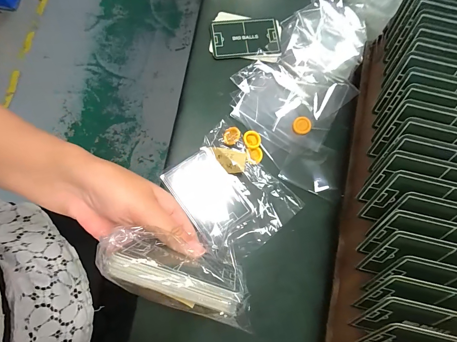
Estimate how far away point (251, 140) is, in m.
0.294
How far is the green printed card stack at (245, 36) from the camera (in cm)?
32.7
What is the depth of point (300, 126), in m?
0.300
